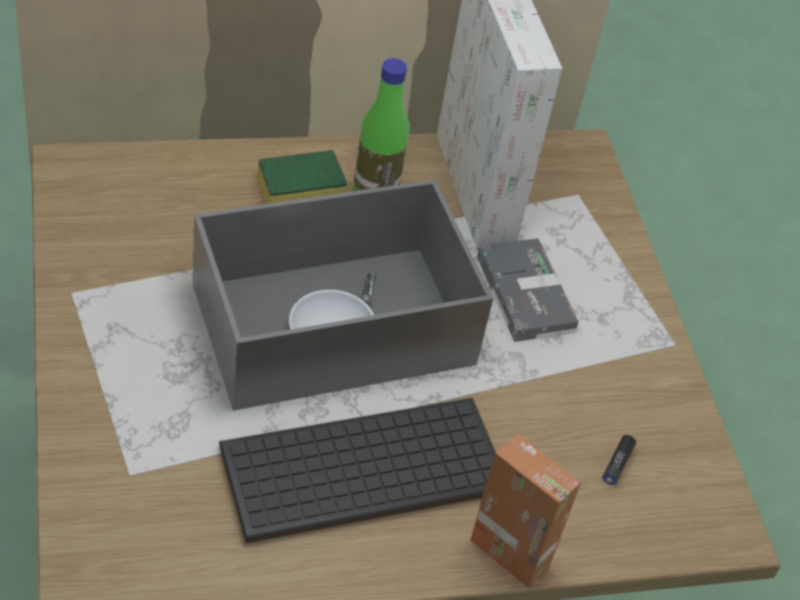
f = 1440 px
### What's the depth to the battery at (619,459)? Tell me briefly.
Measured from the camera, the battery at (619,459) is 1.64 metres away.

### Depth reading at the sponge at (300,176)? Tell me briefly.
From the lens, the sponge at (300,176) is about 1.86 metres away.

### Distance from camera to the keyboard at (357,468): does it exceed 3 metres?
no

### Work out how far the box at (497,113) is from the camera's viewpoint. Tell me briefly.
From the lens, the box at (497,113) is about 1.73 metres away.

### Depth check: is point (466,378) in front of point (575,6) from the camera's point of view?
yes

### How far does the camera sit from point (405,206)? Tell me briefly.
Point (405,206) lies at roughly 1.77 metres from the camera.

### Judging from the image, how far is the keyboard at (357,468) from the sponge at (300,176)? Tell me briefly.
The 3D distance between the keyboard at (357,468) and the sponge at (300,176) comes to 0.45 metres.

